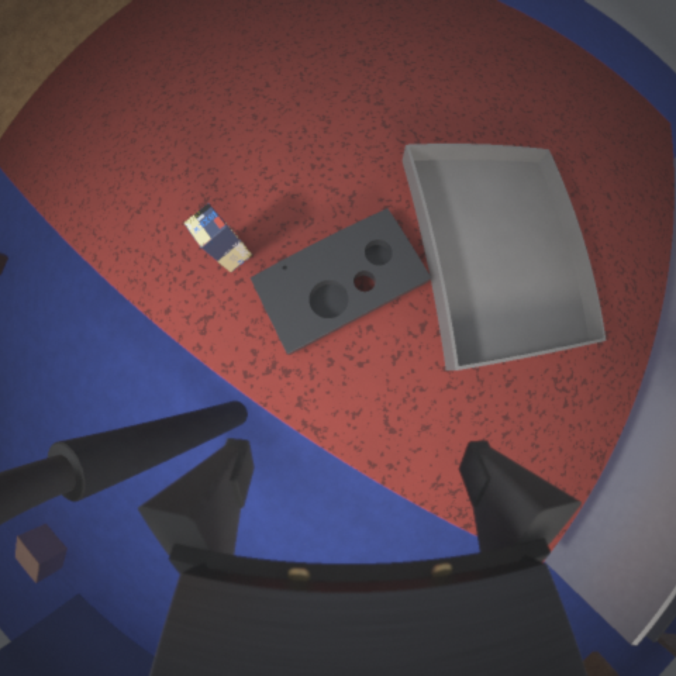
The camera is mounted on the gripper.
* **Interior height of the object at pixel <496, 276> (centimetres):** 2.9
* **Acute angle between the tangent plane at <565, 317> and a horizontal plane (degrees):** 0
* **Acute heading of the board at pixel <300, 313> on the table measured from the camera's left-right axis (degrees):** 28
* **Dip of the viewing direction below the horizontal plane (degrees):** 84
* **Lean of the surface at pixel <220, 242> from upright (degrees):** 1
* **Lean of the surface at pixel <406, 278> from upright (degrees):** 90
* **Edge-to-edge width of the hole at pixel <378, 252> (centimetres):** 2.9
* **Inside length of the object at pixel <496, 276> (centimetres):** 24.7
